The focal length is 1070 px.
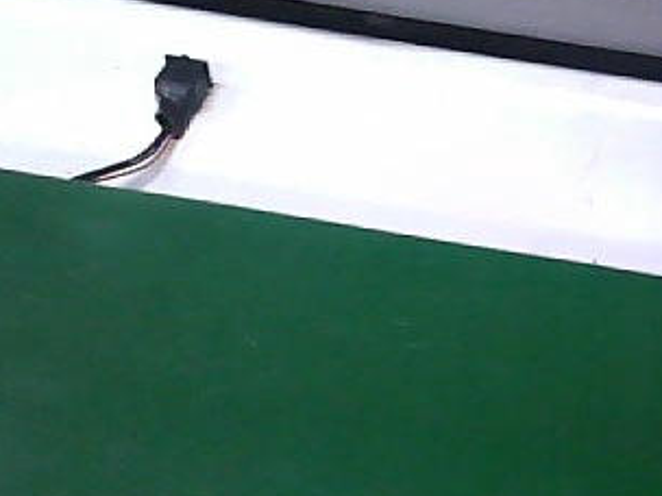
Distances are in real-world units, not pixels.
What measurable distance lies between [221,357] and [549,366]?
10.4cm

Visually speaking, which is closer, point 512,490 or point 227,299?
point 512,490

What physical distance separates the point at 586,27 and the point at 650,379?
0.236 meters

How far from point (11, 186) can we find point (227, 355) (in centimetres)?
10.5

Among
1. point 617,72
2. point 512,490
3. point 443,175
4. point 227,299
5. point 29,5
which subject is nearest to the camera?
point 512,490

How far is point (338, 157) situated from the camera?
1.605 feet

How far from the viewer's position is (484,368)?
1.096 feet

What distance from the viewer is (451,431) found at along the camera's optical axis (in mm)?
321

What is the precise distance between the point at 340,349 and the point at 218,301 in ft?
0.145

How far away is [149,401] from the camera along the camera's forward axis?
33.4cm

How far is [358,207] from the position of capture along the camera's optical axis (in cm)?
47.0

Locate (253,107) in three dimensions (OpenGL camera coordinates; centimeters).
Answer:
(-3.5, 6.5, -51.1)

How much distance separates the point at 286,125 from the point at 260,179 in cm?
3.5

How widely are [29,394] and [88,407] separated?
0.019 meters

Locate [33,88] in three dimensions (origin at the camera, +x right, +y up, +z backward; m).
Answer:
(-0.136, 0.073, -0.524)

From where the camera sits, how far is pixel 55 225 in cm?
37.8

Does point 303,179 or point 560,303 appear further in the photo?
point 303,179

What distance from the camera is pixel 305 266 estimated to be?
0.363 m

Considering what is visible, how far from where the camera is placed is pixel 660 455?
31.2cm

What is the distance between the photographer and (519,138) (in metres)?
0.492

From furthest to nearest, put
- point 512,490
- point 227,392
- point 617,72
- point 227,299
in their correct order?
point 617,72 > point 227,299 > point 227,392 > point 512,490

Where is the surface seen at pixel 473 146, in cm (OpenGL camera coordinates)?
(6.5, 4.6, -49.0)

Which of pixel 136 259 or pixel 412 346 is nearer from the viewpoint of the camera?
pixel 412 346
